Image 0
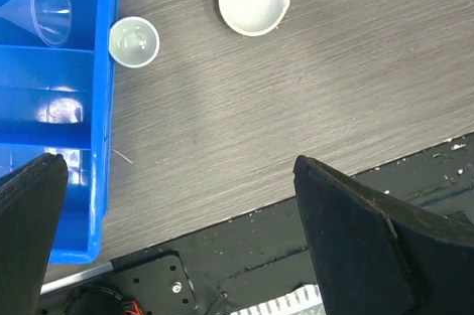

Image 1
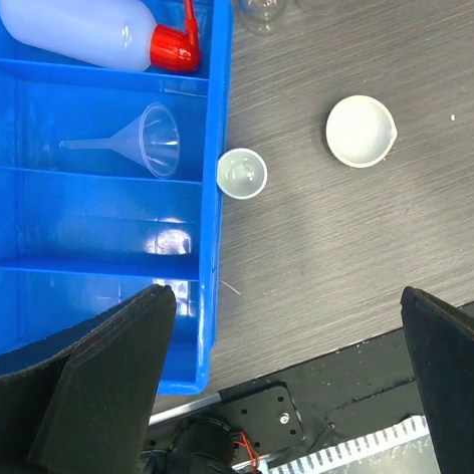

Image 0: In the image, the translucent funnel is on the left.
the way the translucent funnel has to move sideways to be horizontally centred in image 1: right.
